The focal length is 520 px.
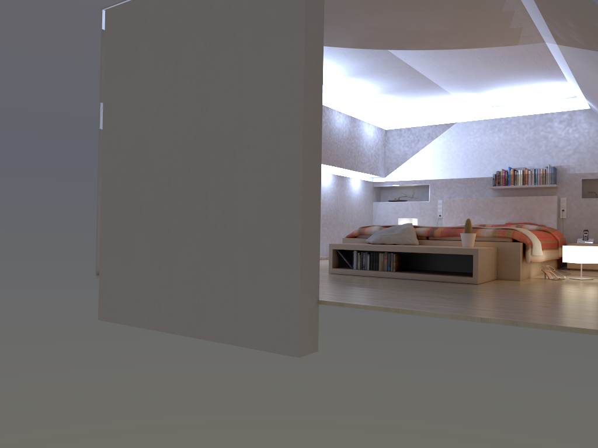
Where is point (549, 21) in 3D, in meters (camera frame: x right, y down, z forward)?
(2.02, -1.63, 4.17)

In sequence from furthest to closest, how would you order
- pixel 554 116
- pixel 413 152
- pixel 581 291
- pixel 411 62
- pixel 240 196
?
1. pixel 413 152
2. pixel 554 116
3. pixel 411 62
4. pixel 581 291
5. pixel 240 196

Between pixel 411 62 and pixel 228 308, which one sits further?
pixel 411 62

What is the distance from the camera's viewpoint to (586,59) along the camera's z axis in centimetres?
431

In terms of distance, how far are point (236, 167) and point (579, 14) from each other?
93.0 inches

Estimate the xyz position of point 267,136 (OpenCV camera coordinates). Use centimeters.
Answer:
(-20, -56, 328)

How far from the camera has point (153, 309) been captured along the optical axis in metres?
3.85

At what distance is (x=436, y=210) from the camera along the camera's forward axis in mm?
8424

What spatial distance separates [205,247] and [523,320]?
204cm

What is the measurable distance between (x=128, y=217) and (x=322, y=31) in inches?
80.2

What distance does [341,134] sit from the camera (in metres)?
7.70

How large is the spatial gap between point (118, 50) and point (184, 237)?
1686mm

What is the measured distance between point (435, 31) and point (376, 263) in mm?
2314

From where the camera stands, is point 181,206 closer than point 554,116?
Yes

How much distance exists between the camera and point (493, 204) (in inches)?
308

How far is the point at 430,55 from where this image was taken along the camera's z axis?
5667mm

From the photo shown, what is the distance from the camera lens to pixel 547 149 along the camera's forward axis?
24.6ft

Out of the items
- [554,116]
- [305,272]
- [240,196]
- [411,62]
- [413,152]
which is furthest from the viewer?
[413,152]

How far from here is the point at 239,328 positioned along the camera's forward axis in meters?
3.37

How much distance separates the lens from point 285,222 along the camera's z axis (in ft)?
10.4

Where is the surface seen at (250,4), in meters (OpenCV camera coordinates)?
(-0.32, -1.43, 3.38)

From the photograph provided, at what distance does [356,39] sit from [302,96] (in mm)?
2461

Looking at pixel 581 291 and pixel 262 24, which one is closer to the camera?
pixel 262 24
